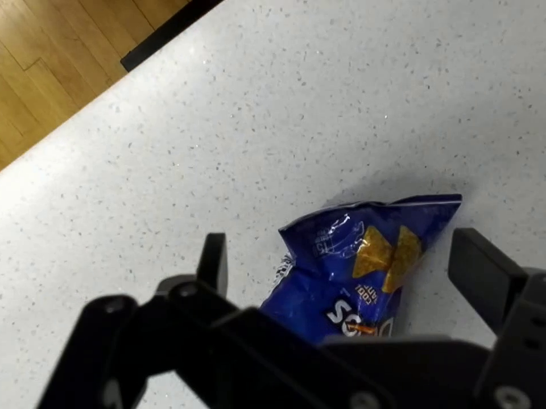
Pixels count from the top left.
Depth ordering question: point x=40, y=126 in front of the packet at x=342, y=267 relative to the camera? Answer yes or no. No
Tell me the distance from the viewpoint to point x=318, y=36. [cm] Approximately 29.4 centimetres
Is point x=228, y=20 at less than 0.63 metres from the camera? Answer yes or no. Yes
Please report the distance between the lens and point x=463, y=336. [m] Approximately 0.341 metres
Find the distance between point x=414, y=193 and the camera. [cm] Approximately 31.7 centimetres
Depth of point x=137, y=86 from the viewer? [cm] Approximately 29.4 centimetres
